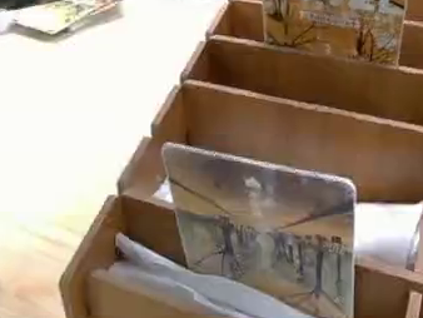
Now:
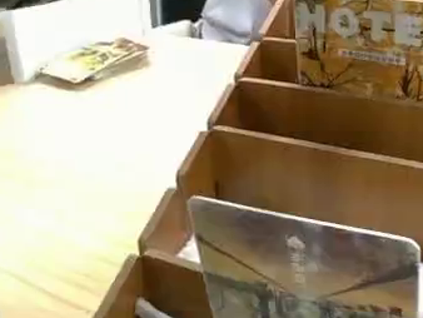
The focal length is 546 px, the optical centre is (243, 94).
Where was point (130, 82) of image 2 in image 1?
[106, 32]
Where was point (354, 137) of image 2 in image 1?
[314, 92]
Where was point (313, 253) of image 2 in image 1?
[268, 192]
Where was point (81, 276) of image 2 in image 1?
[64, 217]
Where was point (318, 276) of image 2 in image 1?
[272, 211]
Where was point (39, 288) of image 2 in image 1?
[23, 228]
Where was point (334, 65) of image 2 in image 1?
[297, 26]
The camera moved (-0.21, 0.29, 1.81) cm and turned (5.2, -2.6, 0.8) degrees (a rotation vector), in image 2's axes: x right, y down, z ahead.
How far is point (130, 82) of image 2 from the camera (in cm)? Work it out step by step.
In image 1: (106, 32)
Lens distortion: small
Without the rotation = (106, 32) rotated by (-5.2, 2.6, -0.8) degrees = (132, 84)
Disparity in x = 132 − 130 = 2 px, too small to triangulate
Estimated depth ≈ 54.3 cm
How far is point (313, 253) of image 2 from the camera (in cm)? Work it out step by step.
In image 1: (268, 192)
Lens distortion: small
Without the rotation = (268, 192) rotated by (-5.2, 2.6, -0.8) degrees = (295, 244)
Disparity in x = 295 − 313 = -18 px
Pixels from centre = 295 − 243 = 52 px
Depth = (focal length × move right − pixels from centre × move ahead) / disparity = (546 × (-0.21) − 52 × 1.81) / (-18) = (-114.66 − 94.12) / (-18) = -208.78 / (-18) = 11.6 cm
